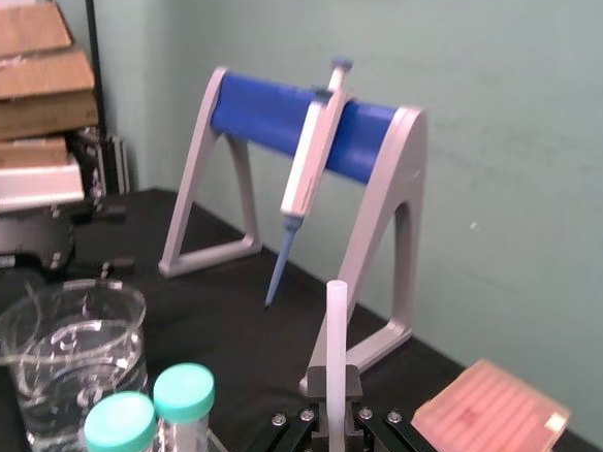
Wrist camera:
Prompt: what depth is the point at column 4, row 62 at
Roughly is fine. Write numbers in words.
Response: One thousand four hundred sixty-four millimetres.

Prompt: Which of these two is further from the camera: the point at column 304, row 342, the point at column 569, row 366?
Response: The point at column 569, row 366.

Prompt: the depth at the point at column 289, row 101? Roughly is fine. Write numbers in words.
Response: Four hundred twenty-seven millimetres.

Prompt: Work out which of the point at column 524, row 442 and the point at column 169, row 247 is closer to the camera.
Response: The point at column 524, row 442.

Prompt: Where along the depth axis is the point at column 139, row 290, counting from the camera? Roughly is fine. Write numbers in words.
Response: Five hundred twenty-eight millimetres.

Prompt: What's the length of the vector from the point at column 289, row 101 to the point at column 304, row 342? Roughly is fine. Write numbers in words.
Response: Two hundred sixty-seven millimetres.

